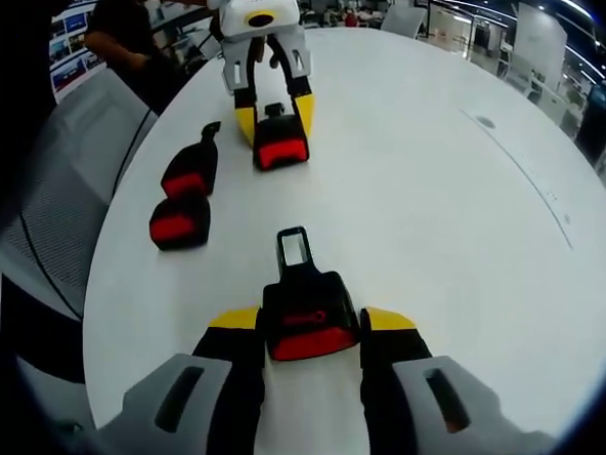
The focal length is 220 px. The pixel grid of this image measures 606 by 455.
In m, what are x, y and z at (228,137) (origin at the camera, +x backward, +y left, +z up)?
(-0.260, 0.100, 0.119)

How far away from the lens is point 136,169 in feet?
0.858

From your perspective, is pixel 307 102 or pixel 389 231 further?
pixel 307 102

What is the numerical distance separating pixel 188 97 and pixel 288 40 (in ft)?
1.264

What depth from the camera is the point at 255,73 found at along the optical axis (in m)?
0.439

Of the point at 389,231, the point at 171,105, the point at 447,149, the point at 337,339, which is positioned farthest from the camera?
the point at 171,105

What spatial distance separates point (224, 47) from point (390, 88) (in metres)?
0.298

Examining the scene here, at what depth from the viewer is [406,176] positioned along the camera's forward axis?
18.9 cm

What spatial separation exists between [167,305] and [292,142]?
7.16 inches

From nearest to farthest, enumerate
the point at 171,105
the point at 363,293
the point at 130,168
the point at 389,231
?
the point at 363,293, the point at 389,231, the point at 130,168, the point at 171,105

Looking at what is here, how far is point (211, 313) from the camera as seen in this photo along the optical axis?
13.8 cm

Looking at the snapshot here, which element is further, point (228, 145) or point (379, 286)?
point (228, 145)

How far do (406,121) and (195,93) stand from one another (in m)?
0.497

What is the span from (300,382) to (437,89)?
52.0cm

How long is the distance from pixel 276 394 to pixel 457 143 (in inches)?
12.59

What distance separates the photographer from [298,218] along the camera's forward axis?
0.575 feet

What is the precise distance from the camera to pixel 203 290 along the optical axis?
0.148 meters

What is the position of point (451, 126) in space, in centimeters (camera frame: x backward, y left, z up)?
(-23.6, -21.9, 14.4)

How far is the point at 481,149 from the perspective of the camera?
206 millimetres

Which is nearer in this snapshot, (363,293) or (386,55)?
(363,293)

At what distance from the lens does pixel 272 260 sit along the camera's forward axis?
0.157 metres

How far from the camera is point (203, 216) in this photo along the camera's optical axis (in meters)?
0.166

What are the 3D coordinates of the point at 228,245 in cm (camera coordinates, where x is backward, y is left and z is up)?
(-16.8, 6.0, -1.5)
